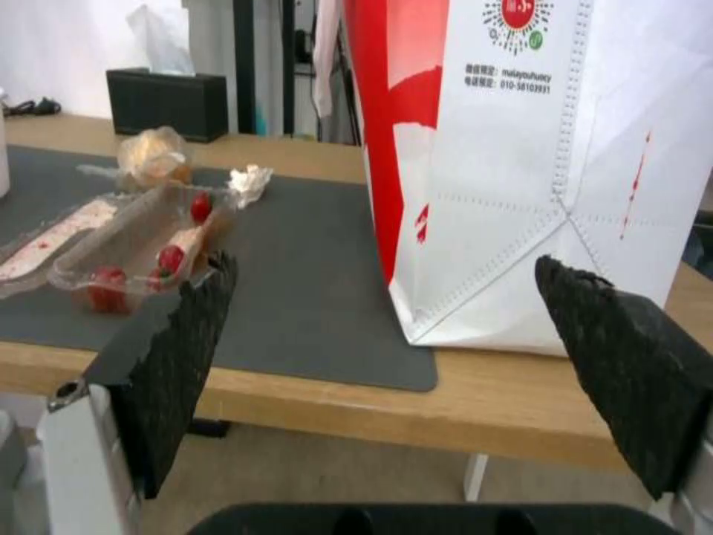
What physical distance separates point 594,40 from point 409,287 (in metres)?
0.18

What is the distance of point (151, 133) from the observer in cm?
49.8

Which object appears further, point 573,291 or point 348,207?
point 348,207

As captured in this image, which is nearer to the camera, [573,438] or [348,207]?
[573,438]

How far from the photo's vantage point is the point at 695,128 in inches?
9.54

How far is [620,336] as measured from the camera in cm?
8.8

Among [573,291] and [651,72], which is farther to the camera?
[651,72]

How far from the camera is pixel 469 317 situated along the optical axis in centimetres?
29.0

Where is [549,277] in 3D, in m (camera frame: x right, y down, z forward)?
(0.061, 0.002, 0.115)

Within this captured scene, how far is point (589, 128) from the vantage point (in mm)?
244

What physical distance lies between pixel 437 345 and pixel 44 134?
81.7cm

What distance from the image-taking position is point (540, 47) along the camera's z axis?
23.7cm

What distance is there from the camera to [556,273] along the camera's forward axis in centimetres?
11.2

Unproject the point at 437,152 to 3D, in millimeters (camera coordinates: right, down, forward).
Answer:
(58, -62, 263)

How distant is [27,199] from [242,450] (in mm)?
826

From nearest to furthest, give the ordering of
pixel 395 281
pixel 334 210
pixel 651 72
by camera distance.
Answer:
pixel 651 72 → pixel 395 281 → pixel 334 210

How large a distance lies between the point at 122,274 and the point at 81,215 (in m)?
0.15

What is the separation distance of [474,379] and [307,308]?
153mm

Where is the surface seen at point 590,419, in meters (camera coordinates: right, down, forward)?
(0.170, 0.083, 0.262)

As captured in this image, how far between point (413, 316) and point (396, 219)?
0.06m

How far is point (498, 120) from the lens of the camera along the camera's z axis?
25.1 cm

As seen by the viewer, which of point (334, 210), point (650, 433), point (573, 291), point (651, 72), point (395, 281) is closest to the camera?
point (650, 433)

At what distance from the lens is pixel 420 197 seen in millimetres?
275
